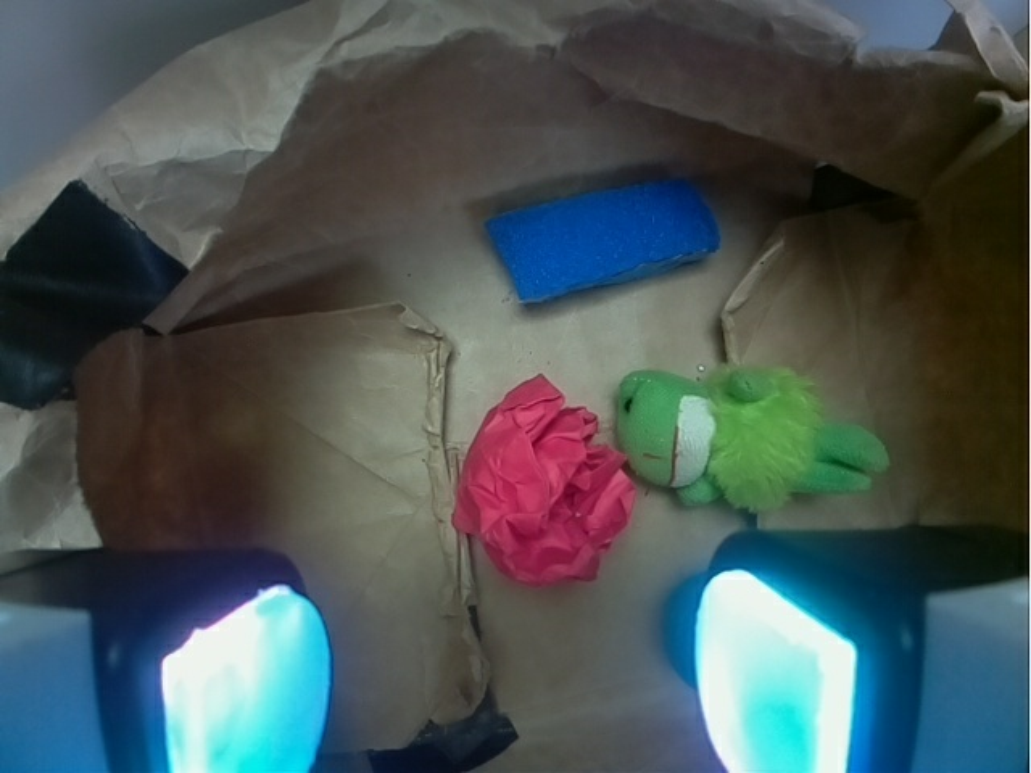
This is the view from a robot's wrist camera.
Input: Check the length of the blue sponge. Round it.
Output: Approx. 7 cm.
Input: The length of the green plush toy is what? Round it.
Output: Approx. 7 cm.
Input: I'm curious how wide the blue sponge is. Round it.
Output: Approx. 3 cm.
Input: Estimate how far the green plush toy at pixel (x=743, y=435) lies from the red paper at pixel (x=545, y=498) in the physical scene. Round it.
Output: Approx. 6 cm.
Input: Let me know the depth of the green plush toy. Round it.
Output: Approx. 15 cm.
